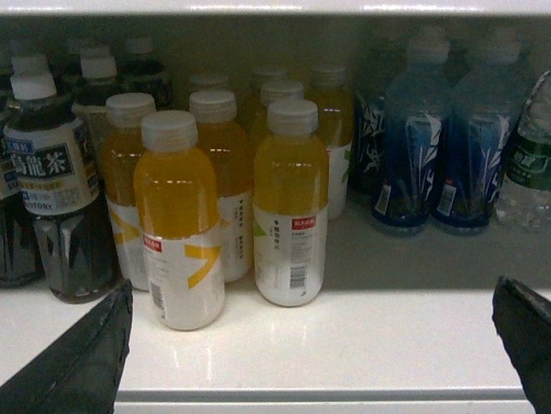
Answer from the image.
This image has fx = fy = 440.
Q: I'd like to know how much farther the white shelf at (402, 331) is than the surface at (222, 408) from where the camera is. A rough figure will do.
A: 6 centimetres
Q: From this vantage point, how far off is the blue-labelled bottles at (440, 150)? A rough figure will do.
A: 48 centimetres
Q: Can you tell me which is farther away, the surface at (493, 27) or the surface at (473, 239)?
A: The surface at (473, 239)
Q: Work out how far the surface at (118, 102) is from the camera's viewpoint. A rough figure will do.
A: 34 centimetres
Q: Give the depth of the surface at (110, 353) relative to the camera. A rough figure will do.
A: 9 centimetres
